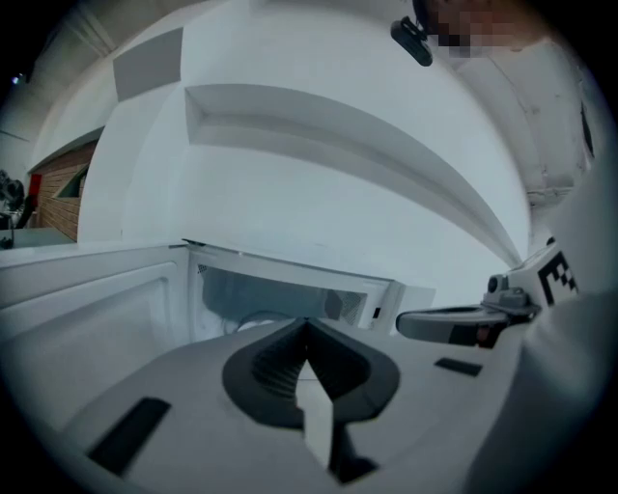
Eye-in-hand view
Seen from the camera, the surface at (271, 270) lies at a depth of 20.1 centimeters.
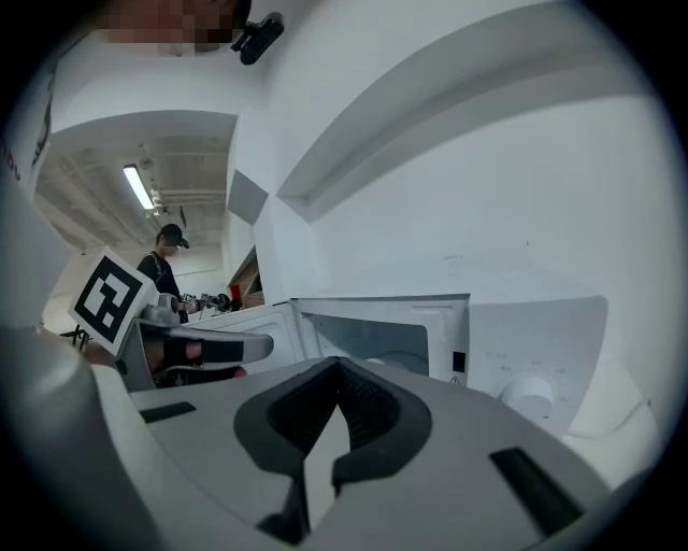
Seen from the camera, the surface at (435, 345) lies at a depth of 13.6 centimeters.
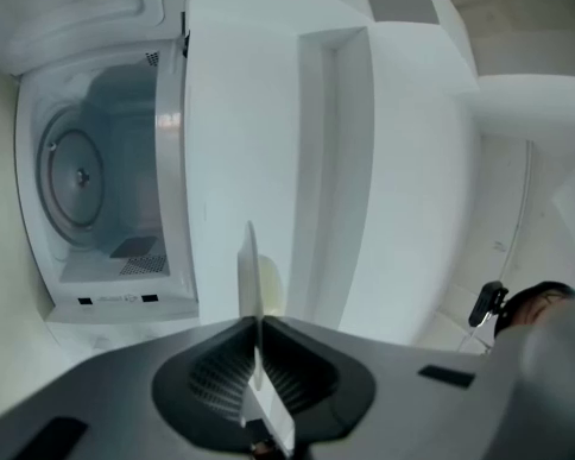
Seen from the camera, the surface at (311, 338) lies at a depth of 7.5 centimeters.
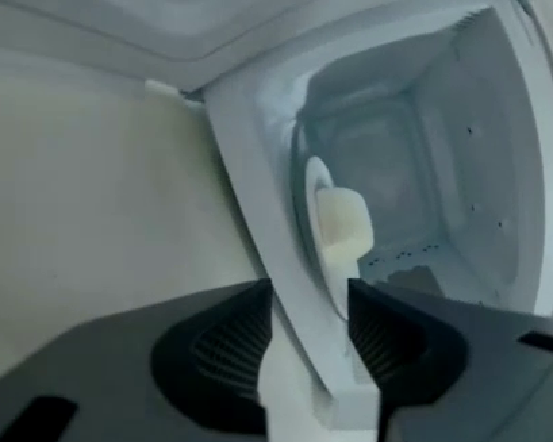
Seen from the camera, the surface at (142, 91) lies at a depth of 10.0 centimeters.
